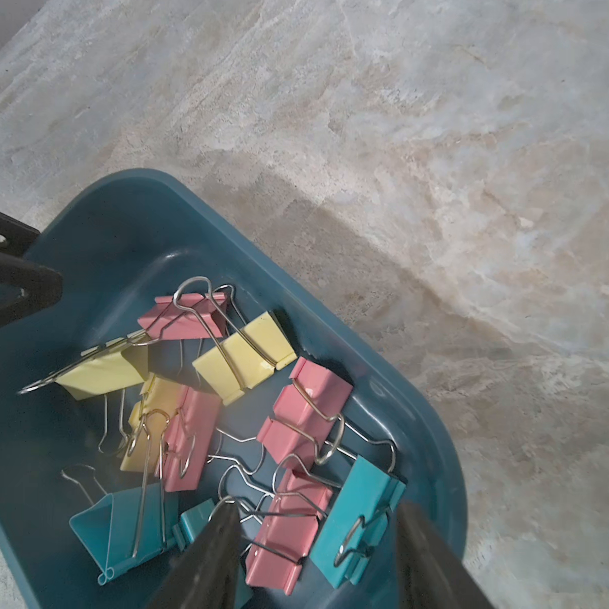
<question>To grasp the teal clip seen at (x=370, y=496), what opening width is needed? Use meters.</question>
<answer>0.03 m</answer>
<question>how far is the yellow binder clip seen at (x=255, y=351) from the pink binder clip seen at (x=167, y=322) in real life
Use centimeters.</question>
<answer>6 cm</answer>
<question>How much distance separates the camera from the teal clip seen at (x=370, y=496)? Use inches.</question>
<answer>6 in</answer>
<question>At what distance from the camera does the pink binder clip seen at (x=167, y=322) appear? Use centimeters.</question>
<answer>21 cm</answer>
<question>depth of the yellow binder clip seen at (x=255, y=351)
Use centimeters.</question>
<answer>19 cm</answer>
